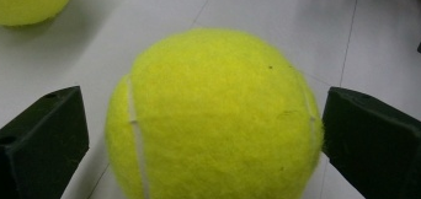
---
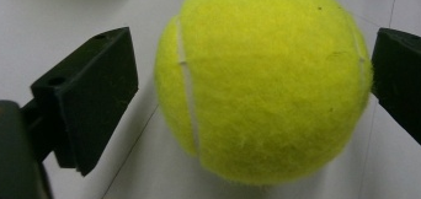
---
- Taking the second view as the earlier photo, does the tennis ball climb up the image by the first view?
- No
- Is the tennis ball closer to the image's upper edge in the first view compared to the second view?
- No
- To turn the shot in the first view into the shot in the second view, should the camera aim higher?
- No
